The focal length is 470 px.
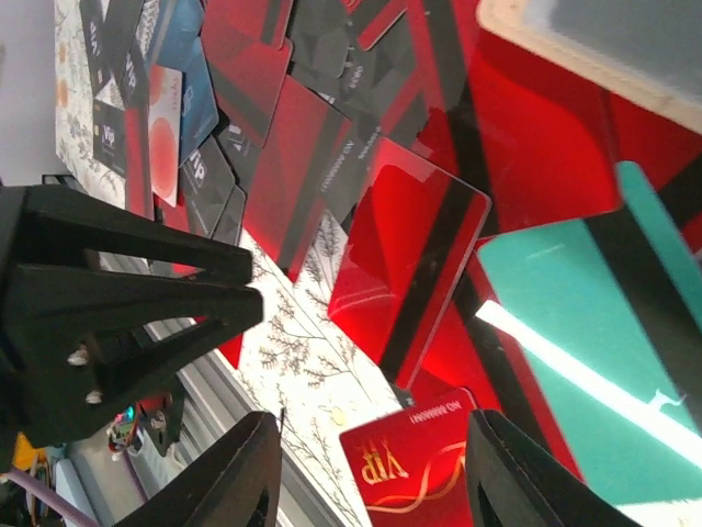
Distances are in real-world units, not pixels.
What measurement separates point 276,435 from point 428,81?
0.405ft

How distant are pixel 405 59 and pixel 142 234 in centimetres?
11.4

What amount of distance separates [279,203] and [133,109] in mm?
200

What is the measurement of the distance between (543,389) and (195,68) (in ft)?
0.831

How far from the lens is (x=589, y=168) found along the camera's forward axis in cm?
12.6

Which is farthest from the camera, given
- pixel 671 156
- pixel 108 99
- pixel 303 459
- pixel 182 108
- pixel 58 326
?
pixel 108 99

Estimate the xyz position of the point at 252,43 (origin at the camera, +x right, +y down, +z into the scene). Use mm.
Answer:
(-48, -108, 234)

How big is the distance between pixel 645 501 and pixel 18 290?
0.186 m

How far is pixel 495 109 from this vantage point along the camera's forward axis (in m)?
0.143

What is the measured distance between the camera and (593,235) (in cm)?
12.8

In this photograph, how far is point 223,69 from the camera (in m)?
0.257

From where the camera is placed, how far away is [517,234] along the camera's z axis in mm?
144

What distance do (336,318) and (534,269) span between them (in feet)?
0.321

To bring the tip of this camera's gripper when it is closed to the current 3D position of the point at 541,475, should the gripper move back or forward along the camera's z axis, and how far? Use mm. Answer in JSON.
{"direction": "back", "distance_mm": 32}

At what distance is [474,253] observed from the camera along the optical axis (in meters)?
0.155

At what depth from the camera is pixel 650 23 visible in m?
0.101

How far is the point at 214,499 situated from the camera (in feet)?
0.205

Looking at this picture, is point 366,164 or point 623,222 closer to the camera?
point 623,222

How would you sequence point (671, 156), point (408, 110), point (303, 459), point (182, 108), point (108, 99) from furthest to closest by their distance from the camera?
point (108, 99)
point (182, 108)
point (303, 459)
point (408, 110)
point (671, 156)

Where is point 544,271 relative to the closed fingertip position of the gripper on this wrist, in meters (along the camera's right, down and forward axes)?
(0.052, -0.032, 0.044)

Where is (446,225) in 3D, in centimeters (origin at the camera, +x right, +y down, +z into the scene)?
(3.3, -1.3, 16.2)

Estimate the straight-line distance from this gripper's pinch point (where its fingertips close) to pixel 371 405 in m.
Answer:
0.112

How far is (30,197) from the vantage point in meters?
0.167

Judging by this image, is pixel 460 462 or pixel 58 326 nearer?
pixel 58 326

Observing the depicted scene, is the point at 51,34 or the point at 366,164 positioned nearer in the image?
the point at 366,164

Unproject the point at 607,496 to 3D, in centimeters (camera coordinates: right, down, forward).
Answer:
(7.5, 6.8, 13.2)

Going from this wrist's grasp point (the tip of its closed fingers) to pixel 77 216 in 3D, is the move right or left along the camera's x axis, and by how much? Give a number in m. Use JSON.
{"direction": "left", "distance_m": 0.102}
